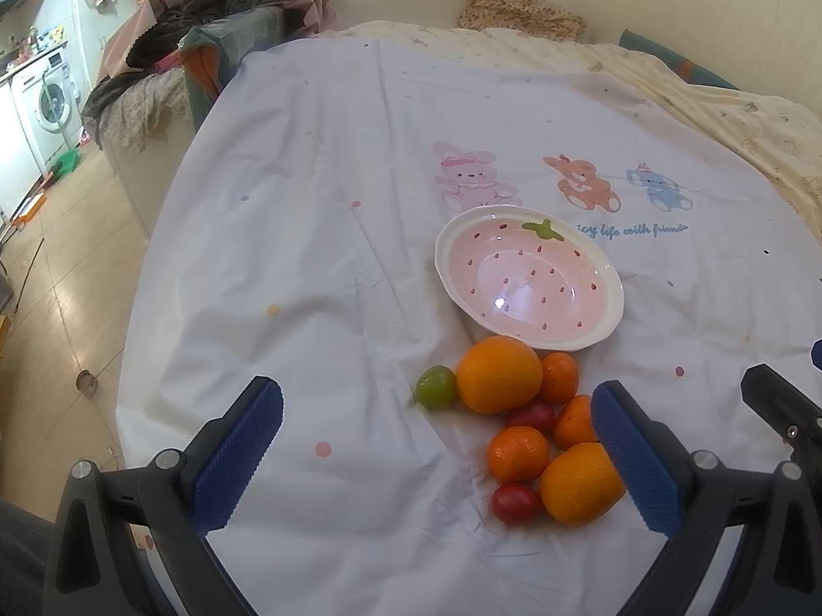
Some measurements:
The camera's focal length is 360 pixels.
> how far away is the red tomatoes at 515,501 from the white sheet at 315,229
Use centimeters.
30.3 centimeters
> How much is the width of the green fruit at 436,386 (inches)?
1.2 inches
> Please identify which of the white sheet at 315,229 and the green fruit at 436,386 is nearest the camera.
the green fruit
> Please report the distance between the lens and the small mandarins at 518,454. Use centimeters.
21.6 centimeters
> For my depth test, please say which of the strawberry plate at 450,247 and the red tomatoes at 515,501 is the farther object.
the strawberry plate
